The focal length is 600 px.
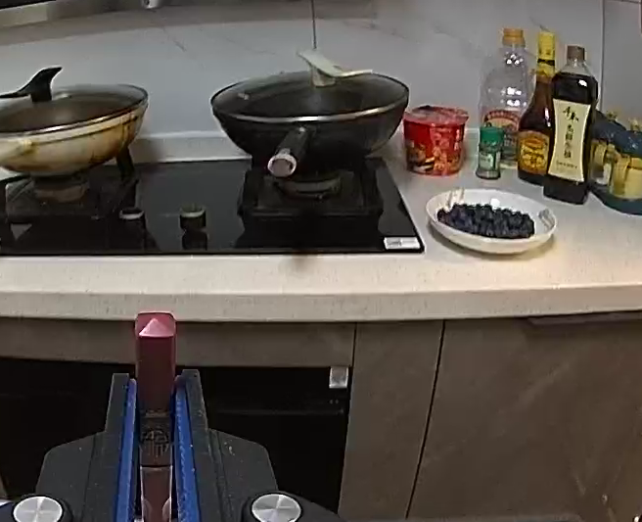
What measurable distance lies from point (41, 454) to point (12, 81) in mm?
812

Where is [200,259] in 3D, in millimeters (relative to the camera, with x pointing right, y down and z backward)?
(-166, -3, -824)

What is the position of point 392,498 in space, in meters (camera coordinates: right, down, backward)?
(0.134, 0.383, -0.940)

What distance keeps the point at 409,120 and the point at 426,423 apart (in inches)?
21.88

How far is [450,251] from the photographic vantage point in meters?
0.853

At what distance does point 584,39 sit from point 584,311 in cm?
72.5

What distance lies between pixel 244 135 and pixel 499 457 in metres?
0.642

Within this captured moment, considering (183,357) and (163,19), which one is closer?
(183,357)

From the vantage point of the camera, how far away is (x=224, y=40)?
46.11 inches

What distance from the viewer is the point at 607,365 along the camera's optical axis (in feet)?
2.742

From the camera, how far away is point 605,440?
907 mm

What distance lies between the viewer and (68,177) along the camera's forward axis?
1.000m

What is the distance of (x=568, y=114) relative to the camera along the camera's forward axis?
97.4cm

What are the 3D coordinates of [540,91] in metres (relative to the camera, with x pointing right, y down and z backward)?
(0.424, -0.302, -1.054)

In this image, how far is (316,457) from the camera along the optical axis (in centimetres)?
89.4

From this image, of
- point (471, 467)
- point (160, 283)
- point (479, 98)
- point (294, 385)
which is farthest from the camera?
point (479, 98)

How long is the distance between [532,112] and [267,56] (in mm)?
541

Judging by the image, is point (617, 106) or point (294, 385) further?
point (617, 106)

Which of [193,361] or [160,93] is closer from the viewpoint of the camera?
[193,361]

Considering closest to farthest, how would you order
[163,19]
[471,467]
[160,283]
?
[160,283], [471,467], [163,19]

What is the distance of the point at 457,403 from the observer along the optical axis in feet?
2.792

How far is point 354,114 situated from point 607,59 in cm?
73.4

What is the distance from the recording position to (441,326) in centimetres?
79.4
